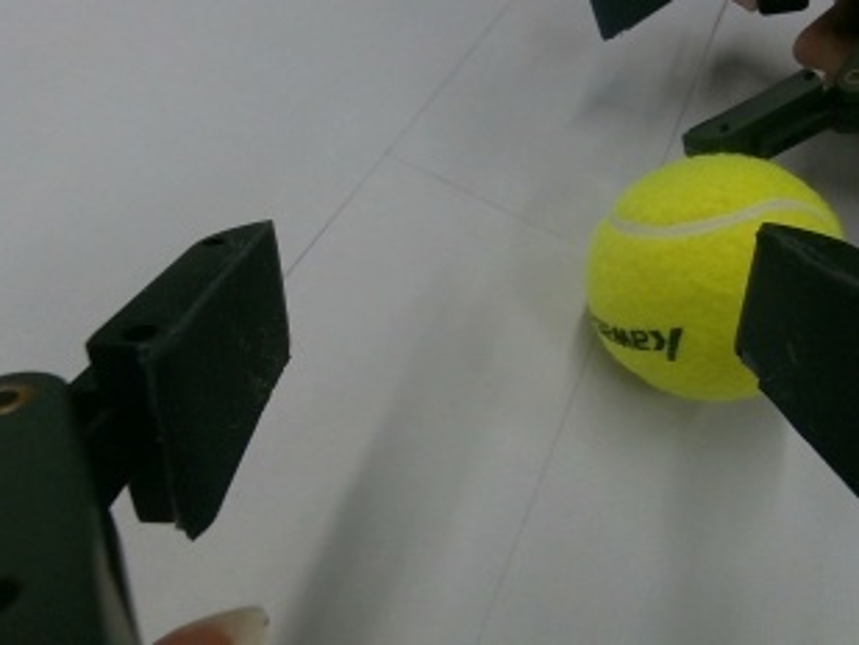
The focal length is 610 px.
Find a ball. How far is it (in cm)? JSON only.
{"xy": [704, 273], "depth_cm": 13.6}
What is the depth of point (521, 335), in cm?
18.6
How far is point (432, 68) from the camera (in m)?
0.247
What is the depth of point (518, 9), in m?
0.283
